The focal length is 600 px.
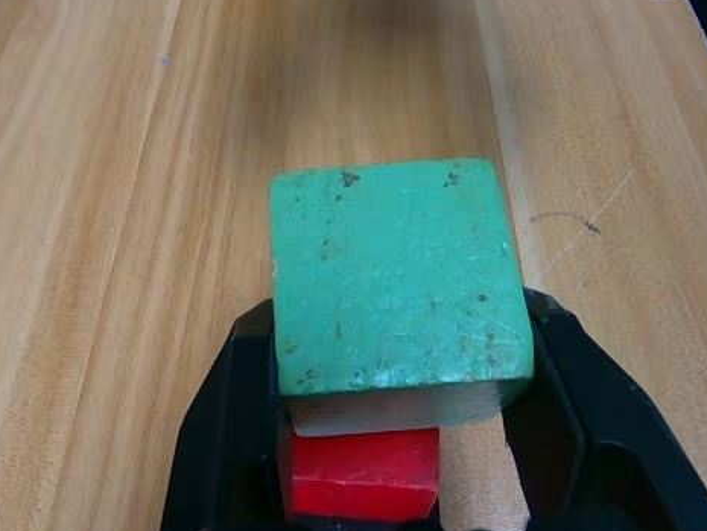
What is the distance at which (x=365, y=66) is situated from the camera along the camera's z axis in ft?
0.83

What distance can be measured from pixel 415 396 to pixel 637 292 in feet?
0.42

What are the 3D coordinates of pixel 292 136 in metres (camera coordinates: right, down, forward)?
(-0.024, -0.050, 0.233)

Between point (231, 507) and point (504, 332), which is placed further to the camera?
point (504, 332)

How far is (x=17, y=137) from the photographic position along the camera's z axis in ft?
0.77

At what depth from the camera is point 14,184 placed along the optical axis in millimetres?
222

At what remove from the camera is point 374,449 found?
0.13 m

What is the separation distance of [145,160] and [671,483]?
20.6 cm

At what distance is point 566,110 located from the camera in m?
0.24

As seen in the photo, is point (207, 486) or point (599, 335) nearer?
point (207, 486)

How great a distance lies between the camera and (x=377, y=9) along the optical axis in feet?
0.90

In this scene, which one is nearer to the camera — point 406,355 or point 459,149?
point 406,355

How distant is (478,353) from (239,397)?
0.119 ft

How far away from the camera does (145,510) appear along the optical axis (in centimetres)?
15.7

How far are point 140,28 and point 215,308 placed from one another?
155 mm

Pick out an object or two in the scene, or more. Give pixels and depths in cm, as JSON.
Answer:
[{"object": "red block", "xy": [362, 472], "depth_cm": 12.5}, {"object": "green block", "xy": [400, 277], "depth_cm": 9.6}]

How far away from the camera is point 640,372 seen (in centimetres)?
17.9

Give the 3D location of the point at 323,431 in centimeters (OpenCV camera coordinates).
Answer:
(-0.6, 3.2, 11.5)
